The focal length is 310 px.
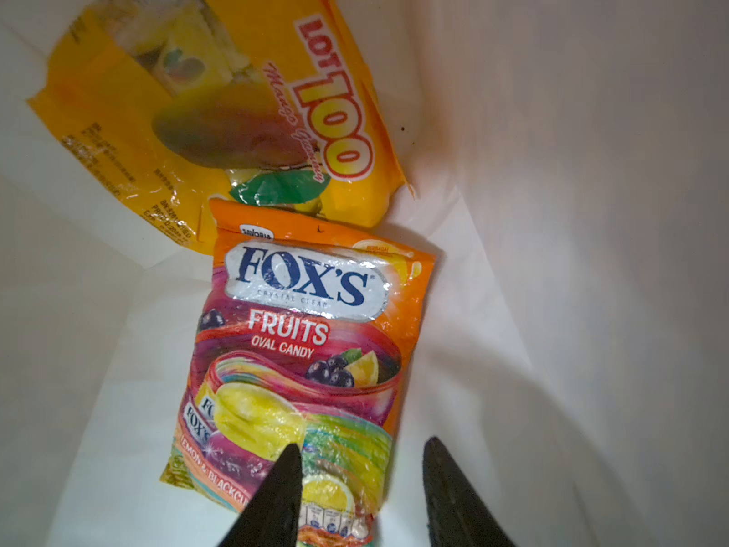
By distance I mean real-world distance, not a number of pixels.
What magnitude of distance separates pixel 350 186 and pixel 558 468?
156 millimetres

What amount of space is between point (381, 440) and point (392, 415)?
0.50 inches

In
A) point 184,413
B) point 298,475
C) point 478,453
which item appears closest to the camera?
point 298,475

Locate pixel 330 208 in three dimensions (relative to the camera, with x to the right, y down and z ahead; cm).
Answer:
(-2.0, -3.4, 17.2)

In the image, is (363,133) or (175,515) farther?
(175,515)

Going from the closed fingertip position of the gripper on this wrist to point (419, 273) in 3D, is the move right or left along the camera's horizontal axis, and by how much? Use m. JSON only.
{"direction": "right", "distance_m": 0.030}

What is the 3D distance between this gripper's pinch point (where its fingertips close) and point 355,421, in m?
0.06

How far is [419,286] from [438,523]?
10.3cm

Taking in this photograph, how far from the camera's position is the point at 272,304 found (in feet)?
0.54

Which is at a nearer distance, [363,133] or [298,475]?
[298,475]

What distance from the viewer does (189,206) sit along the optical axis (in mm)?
183

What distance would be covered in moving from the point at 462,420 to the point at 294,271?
0.366 feet

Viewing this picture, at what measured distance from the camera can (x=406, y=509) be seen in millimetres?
145

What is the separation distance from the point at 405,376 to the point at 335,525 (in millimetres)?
72

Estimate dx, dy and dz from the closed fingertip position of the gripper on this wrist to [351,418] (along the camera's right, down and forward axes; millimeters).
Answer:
(-5, 17, 60)

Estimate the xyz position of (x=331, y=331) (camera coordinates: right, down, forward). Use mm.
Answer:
(-18, 29, 161)

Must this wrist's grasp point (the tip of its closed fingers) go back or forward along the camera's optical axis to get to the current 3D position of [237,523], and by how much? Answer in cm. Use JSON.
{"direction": "back", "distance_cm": 3.3}

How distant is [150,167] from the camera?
17.1cm

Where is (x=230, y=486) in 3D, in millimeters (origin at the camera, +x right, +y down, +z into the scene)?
(-69, 104, 158)

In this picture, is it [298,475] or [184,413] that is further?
[184,413]

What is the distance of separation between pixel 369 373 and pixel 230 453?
0.270 feet

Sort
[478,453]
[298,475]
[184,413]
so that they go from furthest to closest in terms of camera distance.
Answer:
[184,413]
[478,453]
[298,475]

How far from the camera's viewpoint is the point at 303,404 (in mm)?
154

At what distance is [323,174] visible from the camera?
0.532ft

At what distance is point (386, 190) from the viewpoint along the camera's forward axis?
0.17 meters

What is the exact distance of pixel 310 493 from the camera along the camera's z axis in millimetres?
145

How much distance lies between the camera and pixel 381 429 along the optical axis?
0.508ft
